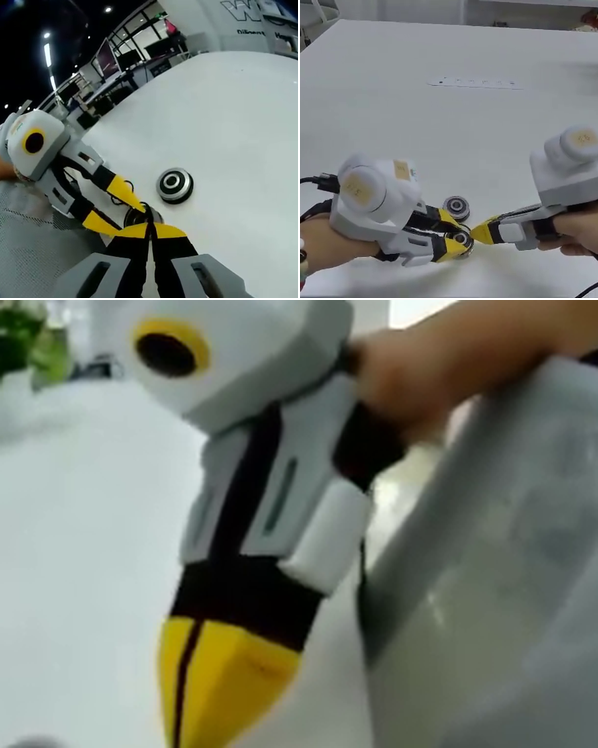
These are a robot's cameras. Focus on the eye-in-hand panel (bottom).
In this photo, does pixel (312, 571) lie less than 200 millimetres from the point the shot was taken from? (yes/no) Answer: Yes.
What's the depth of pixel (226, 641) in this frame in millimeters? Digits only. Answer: 115
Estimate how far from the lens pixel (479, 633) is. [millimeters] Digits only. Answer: 198
